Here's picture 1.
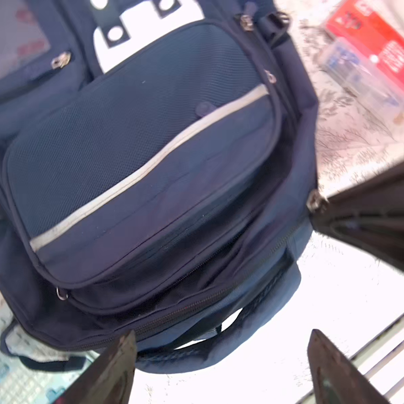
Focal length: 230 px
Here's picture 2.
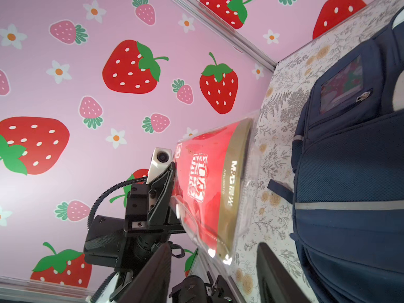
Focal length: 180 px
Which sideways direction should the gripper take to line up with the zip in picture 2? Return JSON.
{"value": "right"}
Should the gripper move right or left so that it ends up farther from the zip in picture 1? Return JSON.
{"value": "right"}
